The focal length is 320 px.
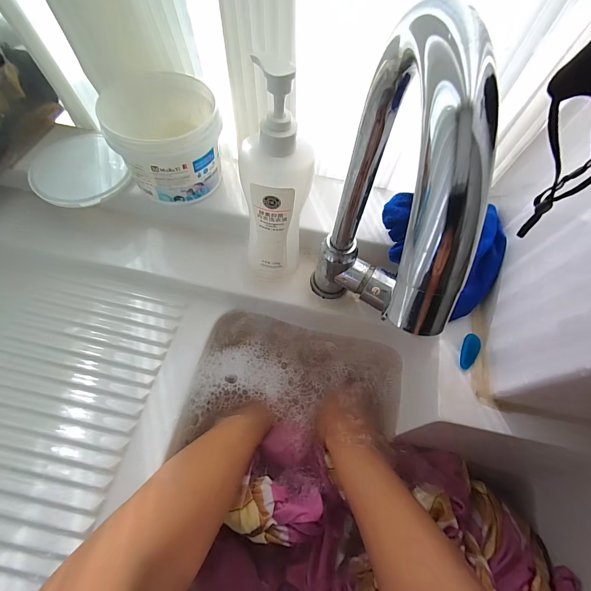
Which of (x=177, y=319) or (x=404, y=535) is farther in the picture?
(x=177, y=319)

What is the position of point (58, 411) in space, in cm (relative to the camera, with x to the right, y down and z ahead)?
(-23.5, 11.5, 31.9)

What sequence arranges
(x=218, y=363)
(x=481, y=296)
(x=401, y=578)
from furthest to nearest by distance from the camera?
1. (x=218, y=363)
2. (x=481, y=296)
3. (x=401, y=578)

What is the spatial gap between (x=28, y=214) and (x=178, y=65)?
27.5cm

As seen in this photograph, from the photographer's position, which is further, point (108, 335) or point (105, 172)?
point (105, 172)

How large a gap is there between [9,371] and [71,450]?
0.337 ft

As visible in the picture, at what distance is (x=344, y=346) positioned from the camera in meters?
0.419

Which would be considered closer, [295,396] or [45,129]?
[295,396]

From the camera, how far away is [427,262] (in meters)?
0.110

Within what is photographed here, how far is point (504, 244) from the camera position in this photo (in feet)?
1.130

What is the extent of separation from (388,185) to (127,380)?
0.408 m

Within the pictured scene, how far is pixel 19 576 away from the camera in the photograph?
10.34 inches

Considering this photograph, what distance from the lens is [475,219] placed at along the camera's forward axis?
0.341 feet

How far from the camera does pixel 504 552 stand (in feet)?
1.136

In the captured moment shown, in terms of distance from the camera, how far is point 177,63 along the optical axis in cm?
36.1

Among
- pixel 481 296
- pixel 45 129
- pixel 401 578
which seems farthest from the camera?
pixel 45 129

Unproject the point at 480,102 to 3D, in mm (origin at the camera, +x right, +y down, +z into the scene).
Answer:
(57, -60, 99)

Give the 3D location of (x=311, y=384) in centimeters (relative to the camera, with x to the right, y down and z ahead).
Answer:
(2.0, 11.1, 40.1)

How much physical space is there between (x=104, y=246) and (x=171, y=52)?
0.251 meters

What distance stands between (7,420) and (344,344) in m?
0.362

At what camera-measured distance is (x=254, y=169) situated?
0.899ft

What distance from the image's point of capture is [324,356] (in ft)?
1.354

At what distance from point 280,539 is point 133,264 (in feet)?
1.153
